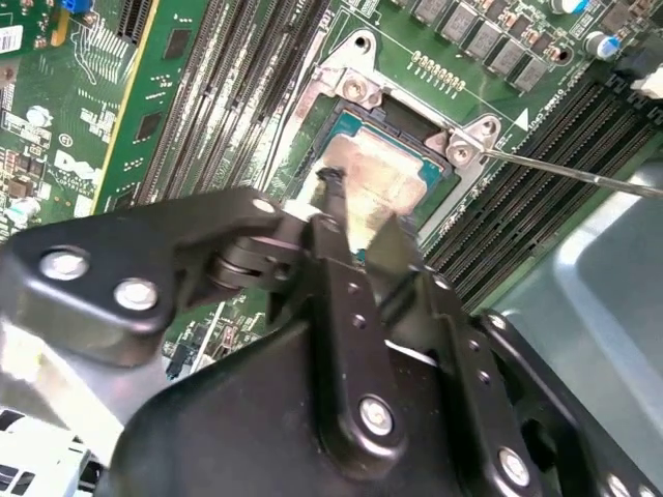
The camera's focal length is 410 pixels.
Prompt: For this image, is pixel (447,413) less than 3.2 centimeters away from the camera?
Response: no

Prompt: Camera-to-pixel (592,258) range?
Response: ~16.9 centimeters

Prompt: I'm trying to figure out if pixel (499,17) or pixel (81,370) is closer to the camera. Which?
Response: pixel (81,370)

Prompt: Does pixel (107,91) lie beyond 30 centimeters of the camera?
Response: no

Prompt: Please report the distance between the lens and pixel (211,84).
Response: ~14.4 centimeters

